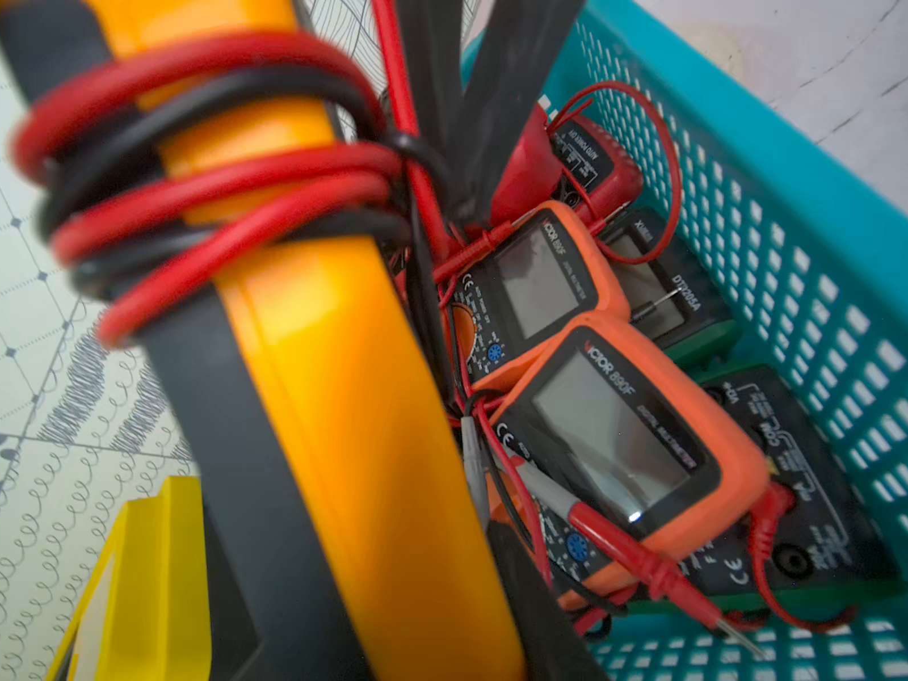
Operator: If you guide a person sharing the camera's view toward the multimeter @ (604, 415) by clock directions, with 12 straight ahead, is it closer to 9 o'clock or 3 o'clock? Return JSON.
Robot: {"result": "3 o'clock"}
Operator: Which half, top or bottom, does the multimeter occupy after the frame is given a three-quarter turn anticlockwise? Return JSON.
Robot: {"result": "bottom"}
